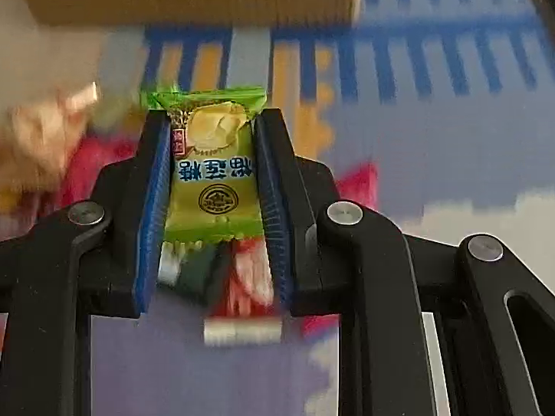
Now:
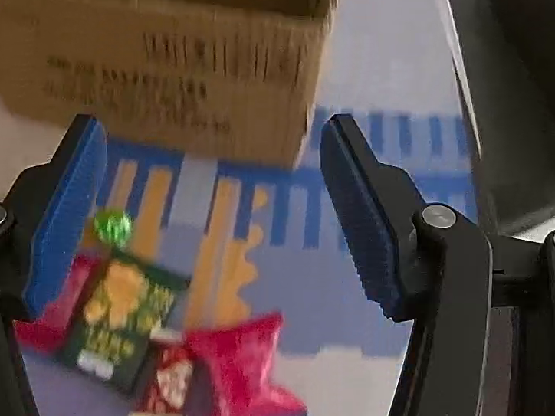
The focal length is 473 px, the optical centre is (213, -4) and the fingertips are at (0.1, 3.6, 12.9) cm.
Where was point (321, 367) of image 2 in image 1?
[431, 227]
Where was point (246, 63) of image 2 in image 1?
out of view
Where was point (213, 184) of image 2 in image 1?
[269, 51]
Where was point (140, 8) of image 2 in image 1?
out of view
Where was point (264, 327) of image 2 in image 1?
[357, 183]
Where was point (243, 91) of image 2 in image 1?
out of view
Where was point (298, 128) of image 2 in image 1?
out of view
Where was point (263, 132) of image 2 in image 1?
out of view
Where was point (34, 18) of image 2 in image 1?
out of view
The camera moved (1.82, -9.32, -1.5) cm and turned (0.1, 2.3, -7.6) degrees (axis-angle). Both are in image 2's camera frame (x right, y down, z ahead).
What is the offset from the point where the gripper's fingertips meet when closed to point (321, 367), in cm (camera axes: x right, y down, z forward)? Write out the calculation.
Match in image 1: (431, 227)
Lens distortion: too large to triangulate
Depth by eye ≈ 21.3 cm
Right of the camera ≈ 6.5 cm
Down from the camera ≈ 22.2 cm
From the fingertips = (right, down, depth) - fingertips = (6.5, 22.2, 21.3) - (0.1, 3.6, 12.9) = (6.4, 18.6, 8.4) cm
Between the fingers? no
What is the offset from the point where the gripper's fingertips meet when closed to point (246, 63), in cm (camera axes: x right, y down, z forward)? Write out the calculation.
Match in image 1: out of view, so can't triangulate
Depth by eye ≈ 24.2 cm
Right of the camera = (x - centre x) * depth / focal length = (246 - 213) * 24.2 / 473 = 1.7 cm
Down from the camera = (y - centre y) * depth / focal length = (63 - (-4)) * 24.2 / 473 = 3.4 cm
From the fingertips = (right, down, depth) - fingertips = (1.7, 3.4, 24.2) - (0.1, 3.6, 12.9) = (1.6, -0.2, 11.3) cm
Between the fingers? no
